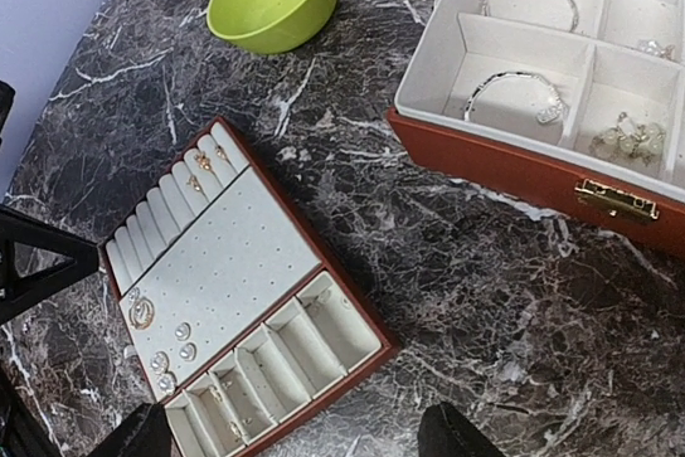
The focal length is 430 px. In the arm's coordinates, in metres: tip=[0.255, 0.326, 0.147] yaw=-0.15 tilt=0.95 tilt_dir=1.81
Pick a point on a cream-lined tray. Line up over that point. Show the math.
Cream-lined tray: pixel (252, 332)
Going straight down, the gripper lands at: (421, 398)
Error right in the image ≈ -0.091 m
Error up in the image ≈ 0.041 m
Image right, in the arm's axes = (cos(yaw), sin(yaw)) = (cos(-0.15), sin(-0.15)) = (0.989, -0.149)
Image up, in the arm's axes = (-sin(yaw), cos(yaw)) = (0.149, 0.989)
Move = error right * image right + error up * image up = -0.091 * (0.989, -0.149) + 0.041 * (0.149, 0.989) = (-0.084, 0.054) m
Target = tip + move = (0.255, 0.326) + (-0.084, 0.054) = (0.171, 0.380) m
Distance to move = sqrt((-0.084)^2 + 0.054^2) = 0.100 m
Lined up to begin with (within 0.02 m)? 0.100 >= 0.02, so no
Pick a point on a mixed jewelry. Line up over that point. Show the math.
Mixed jewelry: pixel (554, 112)
Going straight down, the gripper lands at: (421, 398)
Error right in the image ≈ 0.098 m
Error up in the image ≈ 0.141 m
Image right, in the arm's axes = (cos(yaw), sin(yaw)) = (cos(-0.15), sin(-0.15)) = (0.989, -0.149)
Image up, in the arm's axes = (-sin(yaw), cos(yaw)) = (0.149, 0.989)
Move = error right * image right + error up * image up = 0.098 * (0.989, -0.149) + 0.141 * (0.149, 0.989) = (0.118, 0.125) m
Target = tip + move = (0.255, 0.326) + (0.118, 0.125) = (0.373, 0.451) m
Distance to move = sqrt(0.118^2 + 0.125^2) = 0.172 m
Lined up to begin with (within 0.02 m)? 0.172 >= 0.02, so no
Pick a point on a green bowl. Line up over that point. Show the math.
Green bowl: pixel (272, 3)
Going straight down, the gripper lands at: (421, 398)
Error right in the image ≈ -0.087 m
Error up in the image ≈ 0.322 m
Image right, in the arm's axes = (cos(yaw), sin(yaw)) = (cos(-0.15), sin(-0.15)) = (0.989, -0.149)
Image up, in the arm's axes = (-sin(yaw), cos(yaw)) = (0.149, 0.989)
Move = error right * image right + error up * image up = -0.087 * (0.989, -0.149) + 0.322 * (0.149, 0.989) = (-0.038, 0.331) m
Target = tip + move = (0.255, 0.326) + (-0.038, 0.331) = (0.217, 0.657) m
Distance to move = sqrt((-0.038)^2 + 0.331^2) = 0.333 m
Lined up to begin with (within 0.02 m)? 0.333 >= 0.02, so no
